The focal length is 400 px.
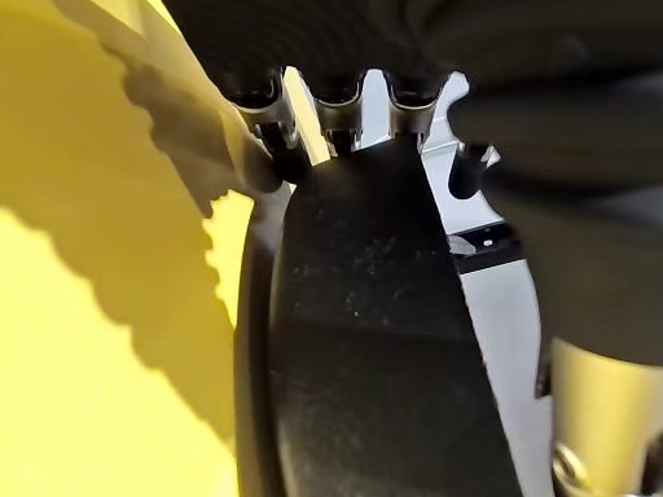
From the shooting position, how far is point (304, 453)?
0.073 m

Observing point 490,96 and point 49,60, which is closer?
point 490,96

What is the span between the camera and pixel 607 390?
0.207 feet

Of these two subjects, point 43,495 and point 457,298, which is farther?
point 457,298

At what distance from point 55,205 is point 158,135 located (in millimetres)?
36

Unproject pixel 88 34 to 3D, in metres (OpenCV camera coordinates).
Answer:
(-0.057, -0.050, 0.106)

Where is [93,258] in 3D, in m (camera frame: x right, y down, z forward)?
(-0.046, 0.002, 0.083)

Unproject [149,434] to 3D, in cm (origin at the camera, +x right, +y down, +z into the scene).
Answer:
(-3.3, 3.4, 7.4)

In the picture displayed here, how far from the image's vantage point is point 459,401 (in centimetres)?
7.3

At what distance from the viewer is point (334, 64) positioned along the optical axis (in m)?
0.083

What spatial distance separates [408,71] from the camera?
8.9 cm

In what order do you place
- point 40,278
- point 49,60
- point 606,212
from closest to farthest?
1. point 606,212
2. point 40,278
3. point 49,60

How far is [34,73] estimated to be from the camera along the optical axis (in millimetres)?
90

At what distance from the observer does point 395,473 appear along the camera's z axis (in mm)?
68

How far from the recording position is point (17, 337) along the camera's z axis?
0.222 ft

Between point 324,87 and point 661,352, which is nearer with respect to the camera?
point 661,352

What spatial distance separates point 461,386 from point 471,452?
0.040 feet

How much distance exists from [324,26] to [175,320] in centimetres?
6.4

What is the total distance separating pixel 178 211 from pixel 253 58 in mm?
39

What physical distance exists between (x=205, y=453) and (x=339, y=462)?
27 millimetres

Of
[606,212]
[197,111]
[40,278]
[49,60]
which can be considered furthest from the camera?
[197,111]

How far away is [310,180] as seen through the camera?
0.124 metres

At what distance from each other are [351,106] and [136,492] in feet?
0.361
